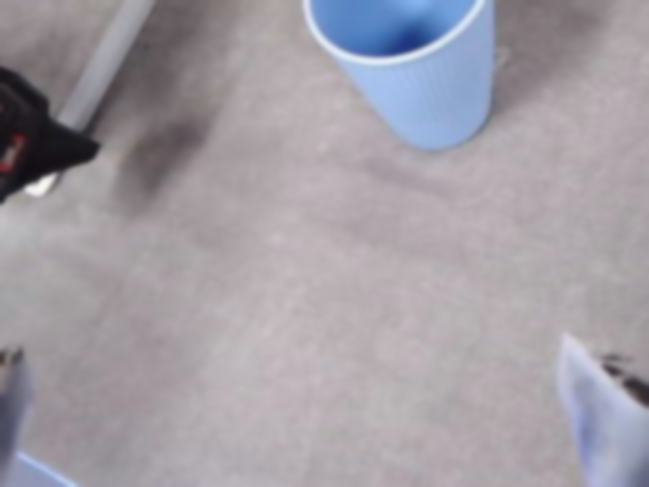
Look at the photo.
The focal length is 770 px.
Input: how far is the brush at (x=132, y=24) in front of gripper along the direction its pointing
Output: The brush at (x=132, y=24) is 0.402 m ahead.
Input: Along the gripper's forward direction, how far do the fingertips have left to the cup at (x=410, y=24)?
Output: Around 0.295 m forward.
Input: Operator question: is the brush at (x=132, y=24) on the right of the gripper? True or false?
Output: False
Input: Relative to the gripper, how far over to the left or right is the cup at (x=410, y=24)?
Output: Just about 0.056 m to the right.
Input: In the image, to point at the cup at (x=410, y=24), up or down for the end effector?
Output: The gripper should go up.
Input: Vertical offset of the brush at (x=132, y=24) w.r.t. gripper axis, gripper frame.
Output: About 0.008 m up.
